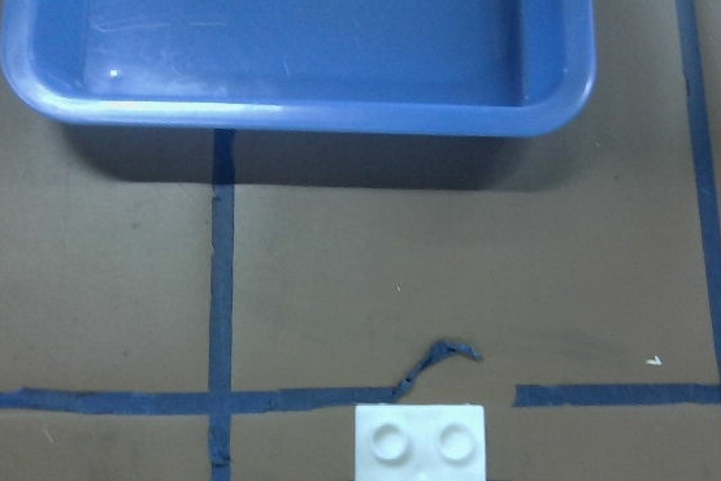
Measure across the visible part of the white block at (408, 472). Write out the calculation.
True size ~ 3.1 cm
Opposite edges: (355, 472), (485, 472)
Size in pixels = 485 - 355 = 130 px
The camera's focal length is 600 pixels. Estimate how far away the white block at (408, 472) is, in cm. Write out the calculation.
Depth = focal length * true size / size in pixels = 600 * 3.1 / 130 = 14.3 cm
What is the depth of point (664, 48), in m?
0.312
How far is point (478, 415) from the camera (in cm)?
14.9
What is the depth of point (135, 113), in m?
0.256
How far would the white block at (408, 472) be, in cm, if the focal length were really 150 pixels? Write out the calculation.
Depth = focal length * true size / size in pixels = 150 * 3.1 / 130 = 3.6 cm
